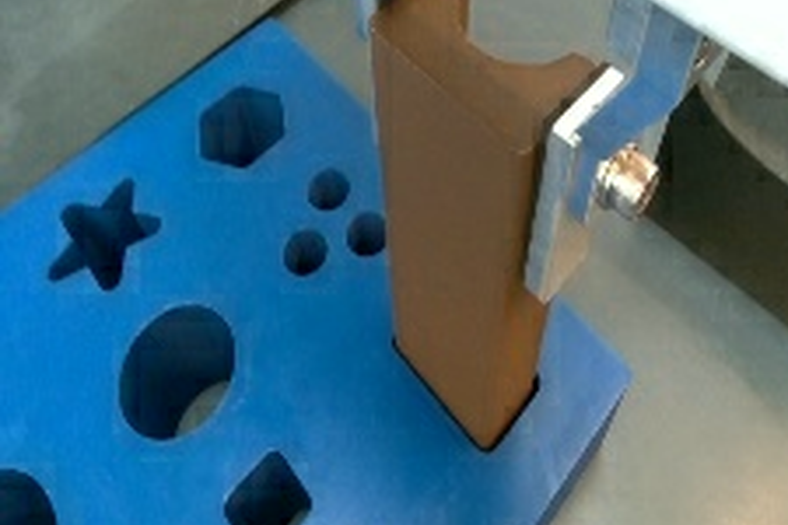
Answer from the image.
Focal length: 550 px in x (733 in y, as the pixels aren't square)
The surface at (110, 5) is 4.1 centimeters above the work surface.
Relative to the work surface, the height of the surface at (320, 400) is 4.9 centimeters.
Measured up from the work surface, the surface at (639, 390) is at 0.0 centimeters.
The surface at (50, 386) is 4.9 centimeters above the work surface.
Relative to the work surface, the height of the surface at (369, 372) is 4.9 centimeters.
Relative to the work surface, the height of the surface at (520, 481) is 4.9 centimeters.
